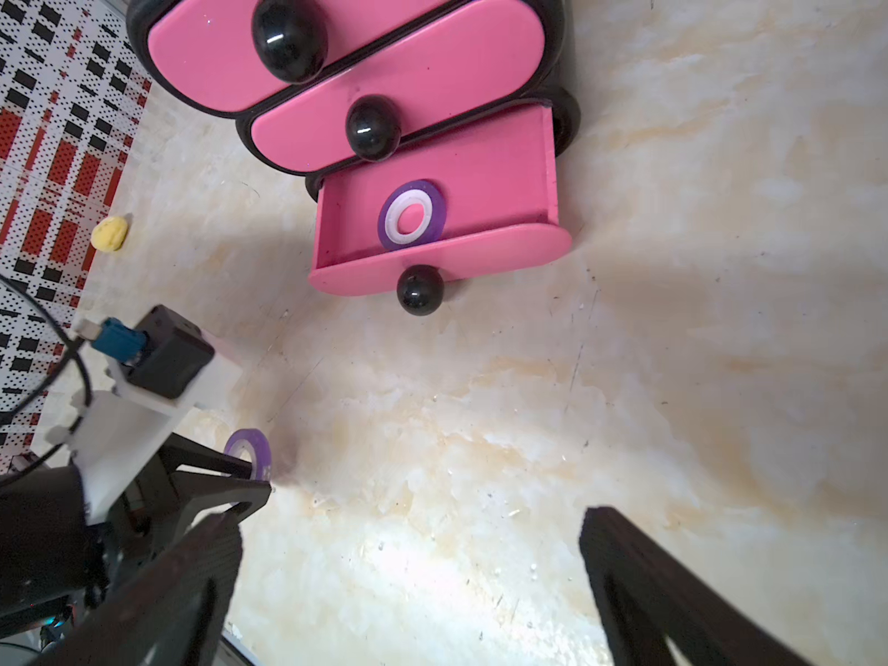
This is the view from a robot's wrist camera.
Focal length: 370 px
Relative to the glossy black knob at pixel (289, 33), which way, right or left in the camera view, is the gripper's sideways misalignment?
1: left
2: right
2
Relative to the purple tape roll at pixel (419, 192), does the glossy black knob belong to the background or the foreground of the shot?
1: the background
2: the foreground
2
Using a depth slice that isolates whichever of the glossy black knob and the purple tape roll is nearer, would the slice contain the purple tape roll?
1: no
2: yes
1
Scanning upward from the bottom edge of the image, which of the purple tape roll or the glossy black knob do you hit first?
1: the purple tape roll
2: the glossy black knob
1
